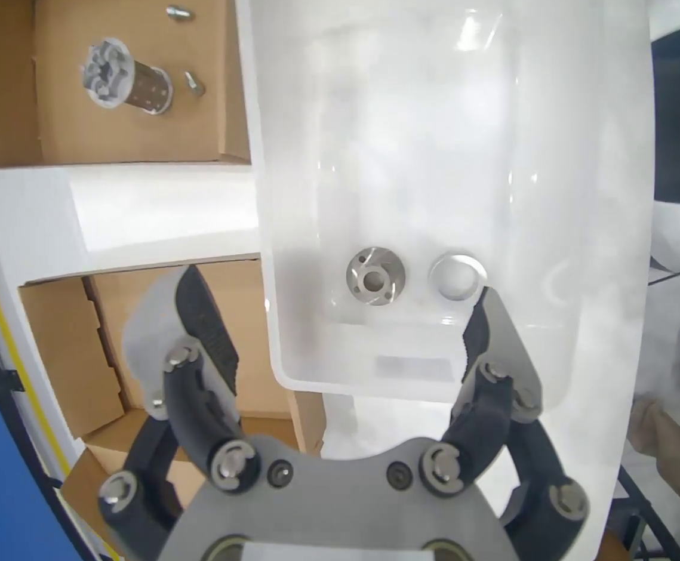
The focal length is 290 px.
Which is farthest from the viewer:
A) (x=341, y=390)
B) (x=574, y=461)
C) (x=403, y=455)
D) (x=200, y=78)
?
(x=574, y=461)

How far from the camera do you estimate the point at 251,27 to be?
17.5 centimetres

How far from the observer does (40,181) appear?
0.326 meters

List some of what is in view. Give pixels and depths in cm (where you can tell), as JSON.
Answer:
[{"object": "metal ring", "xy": [456, 276]}, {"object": "flanged metal hub", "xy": [375, 282], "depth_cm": 26.3}, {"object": "clear plastic tray", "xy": [426, 377]}]

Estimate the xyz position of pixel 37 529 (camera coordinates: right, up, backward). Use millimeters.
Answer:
(-1645, -1367, -1304)

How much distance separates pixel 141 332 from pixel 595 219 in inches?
12.45

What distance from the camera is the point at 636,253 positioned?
0.753 feet

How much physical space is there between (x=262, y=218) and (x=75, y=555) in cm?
257.2

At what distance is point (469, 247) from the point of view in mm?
254

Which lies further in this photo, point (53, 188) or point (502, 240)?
point (53, 188)

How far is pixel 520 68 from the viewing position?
21.2 centimetres

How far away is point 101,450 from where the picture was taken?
330 mm

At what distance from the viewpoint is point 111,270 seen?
332mm

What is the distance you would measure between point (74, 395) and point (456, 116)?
523 millimetres

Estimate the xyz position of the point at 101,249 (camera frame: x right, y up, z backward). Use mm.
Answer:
(-292, 38, -326)

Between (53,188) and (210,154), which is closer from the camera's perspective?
(210,154)

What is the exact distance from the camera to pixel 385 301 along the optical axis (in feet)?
0.873

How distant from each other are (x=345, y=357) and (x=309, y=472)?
0.182m
